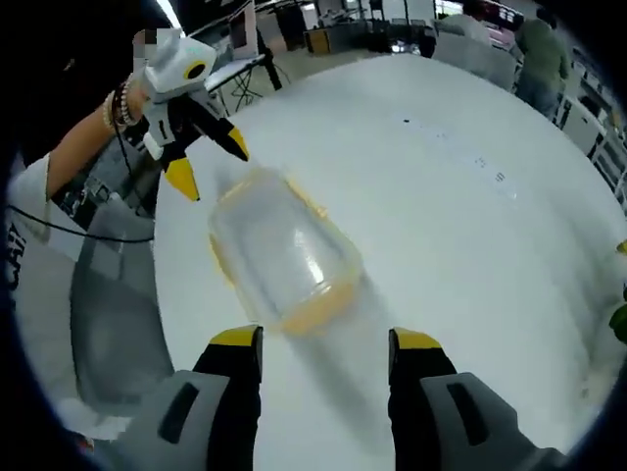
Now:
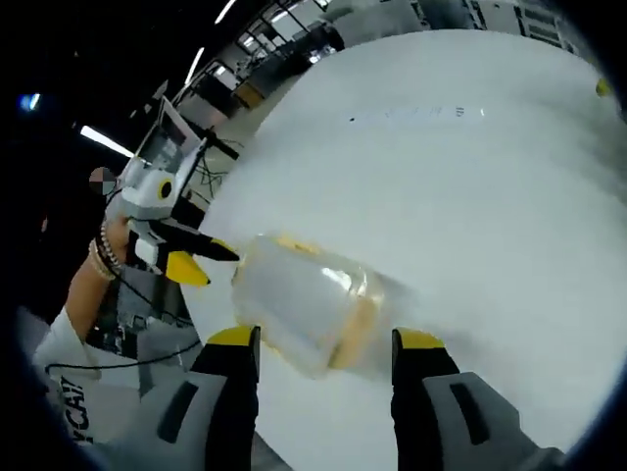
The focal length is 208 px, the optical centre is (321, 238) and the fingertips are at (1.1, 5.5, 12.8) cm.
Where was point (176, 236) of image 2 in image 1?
[196, 116]
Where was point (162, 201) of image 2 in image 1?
[186, 81]
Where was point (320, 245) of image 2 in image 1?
[325, 210]
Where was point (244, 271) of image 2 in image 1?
[235, 196]
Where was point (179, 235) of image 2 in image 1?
[201, 114]
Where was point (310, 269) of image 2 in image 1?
[304, 227]
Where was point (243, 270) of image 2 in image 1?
[235, 195]
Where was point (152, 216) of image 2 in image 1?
[173, 95]
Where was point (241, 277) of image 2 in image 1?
[230, 201]
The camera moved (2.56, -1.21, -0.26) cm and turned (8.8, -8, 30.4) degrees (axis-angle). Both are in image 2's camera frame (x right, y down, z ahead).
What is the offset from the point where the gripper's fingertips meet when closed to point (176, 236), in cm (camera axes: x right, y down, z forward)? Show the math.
Same point in image 1: (196, 116)
Lens distortion: too large to triangulate
Estimated depth ≈ 23.5 cm
Right of the camera ≈ -19.9 cm
Down from the camera ≈ -0.3 cm
Offset = (right, down, depth) - fingertips = (-19.9, -0.3, 23.5) - (1.1, 5.5, 12.8) = (-21.0, -5.8, 10.7) cm
Between the fingers? no
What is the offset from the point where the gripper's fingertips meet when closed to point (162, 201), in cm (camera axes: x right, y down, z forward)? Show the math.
Same point in image 1: (186, 81)
Lens distortion: too large to triangulate
Estimated depth ≈ 21.1 cm
Right of the camera ≈ -21.1 cm
Down from the camera ≈ -4.9 cm
Offset = (right, down, depth) - fingertips = (-21.1, -4.9, 21.1) - (1.1, 5.5, 12.8) = (-22.2, -10.4, 8.3) cm
Between the fingers? no
